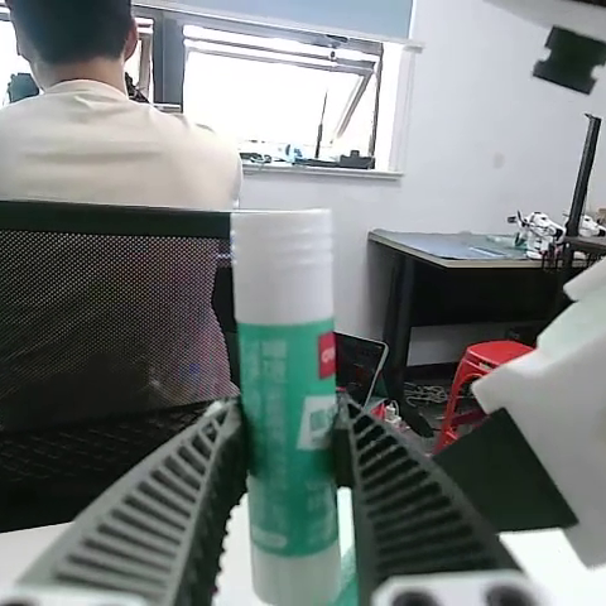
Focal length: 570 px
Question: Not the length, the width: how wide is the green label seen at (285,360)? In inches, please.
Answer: 0.6

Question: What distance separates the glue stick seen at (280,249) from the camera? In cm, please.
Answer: 10.8

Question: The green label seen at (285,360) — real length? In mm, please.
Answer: 49

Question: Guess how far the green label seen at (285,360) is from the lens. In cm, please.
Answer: 11.2

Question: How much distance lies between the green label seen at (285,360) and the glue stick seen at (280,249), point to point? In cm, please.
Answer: 2.2

